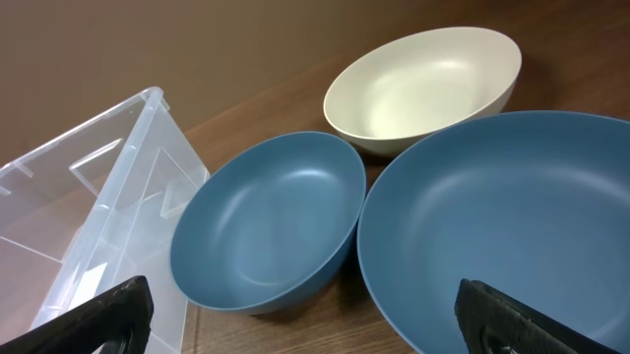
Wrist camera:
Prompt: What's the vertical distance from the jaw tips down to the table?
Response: 15.2 cm.

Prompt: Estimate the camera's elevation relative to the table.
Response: 23.5 cm.

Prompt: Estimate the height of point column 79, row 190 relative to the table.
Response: 6.2 cm.

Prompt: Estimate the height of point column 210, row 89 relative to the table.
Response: 4.5 cm.

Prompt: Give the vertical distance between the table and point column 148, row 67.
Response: 12.7 cm.

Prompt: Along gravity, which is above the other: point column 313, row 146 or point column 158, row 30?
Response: Point column 158, row 30.

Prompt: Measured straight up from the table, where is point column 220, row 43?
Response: 10.7 cm.

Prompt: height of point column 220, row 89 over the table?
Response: 3.7 cm.

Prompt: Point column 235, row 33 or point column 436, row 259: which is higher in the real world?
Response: Point column 235, row 33.

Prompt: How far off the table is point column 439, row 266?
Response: 0.0 cm.

